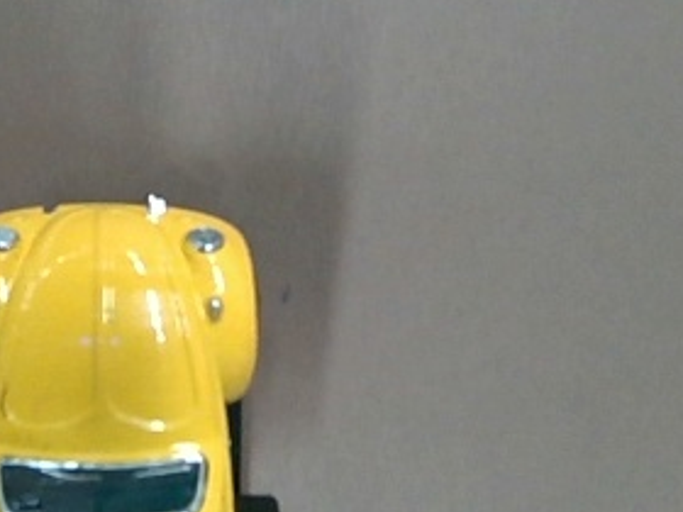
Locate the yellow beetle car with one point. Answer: x=96, y=469
